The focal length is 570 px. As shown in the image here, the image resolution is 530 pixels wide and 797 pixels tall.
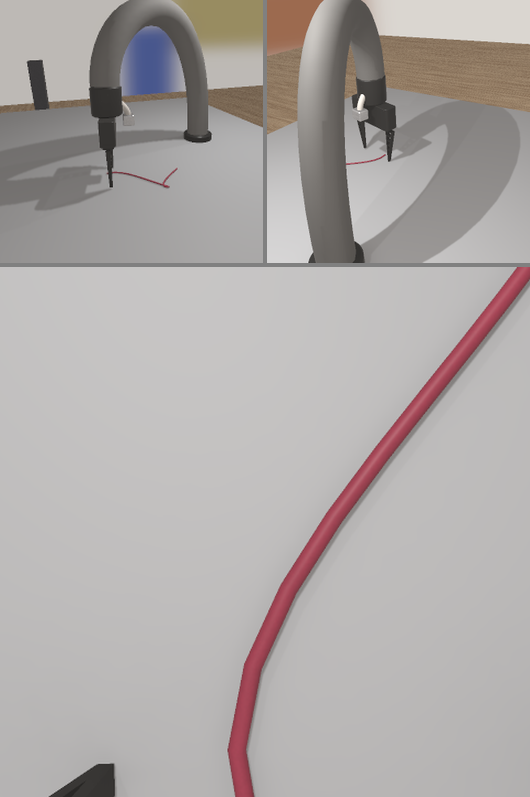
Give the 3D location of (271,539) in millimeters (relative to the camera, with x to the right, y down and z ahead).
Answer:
(1, 2, 123)

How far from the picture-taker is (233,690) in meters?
0.122

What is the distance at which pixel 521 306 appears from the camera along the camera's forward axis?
0.125 meters

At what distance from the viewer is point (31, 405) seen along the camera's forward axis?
12.4 cm

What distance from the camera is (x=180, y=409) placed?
0.124 metres

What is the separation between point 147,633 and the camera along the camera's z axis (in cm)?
12.2

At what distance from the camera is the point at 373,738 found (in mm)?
122

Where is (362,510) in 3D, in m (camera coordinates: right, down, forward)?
(0.021, -0.005, 0.123)

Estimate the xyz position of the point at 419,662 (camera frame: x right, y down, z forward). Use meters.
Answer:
(0.033, 0.028, 0.122)

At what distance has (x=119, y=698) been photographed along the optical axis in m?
0.122

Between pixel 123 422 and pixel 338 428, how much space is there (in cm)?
4.6

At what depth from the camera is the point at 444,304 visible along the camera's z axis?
125mm

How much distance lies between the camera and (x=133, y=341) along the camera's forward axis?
0.124m
